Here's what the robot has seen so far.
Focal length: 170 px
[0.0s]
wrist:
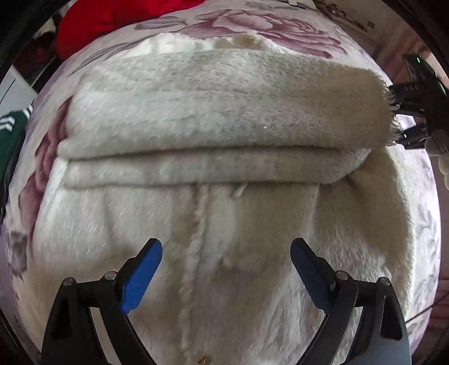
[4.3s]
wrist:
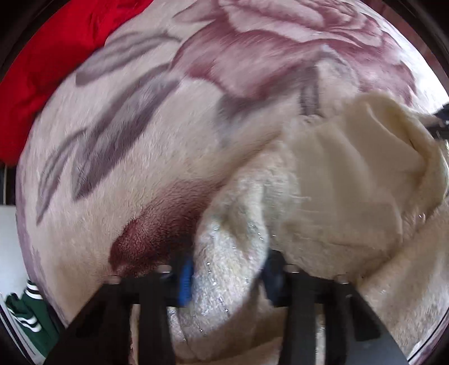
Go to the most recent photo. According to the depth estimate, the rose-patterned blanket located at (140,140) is 159 mm from the camera.
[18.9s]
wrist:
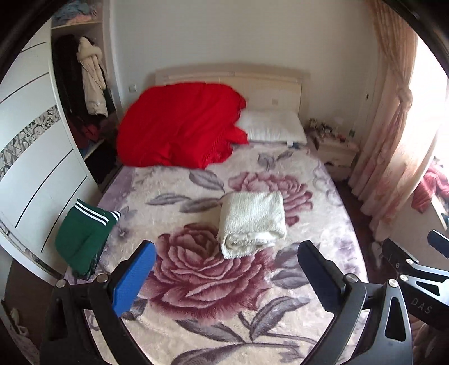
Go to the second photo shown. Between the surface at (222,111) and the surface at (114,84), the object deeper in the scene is the surface at (114,84).
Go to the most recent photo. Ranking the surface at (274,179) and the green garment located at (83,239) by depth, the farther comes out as the surface at (274,179).
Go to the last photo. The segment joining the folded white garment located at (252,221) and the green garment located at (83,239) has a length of 674 mm.
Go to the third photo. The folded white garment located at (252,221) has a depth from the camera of 581 mm.
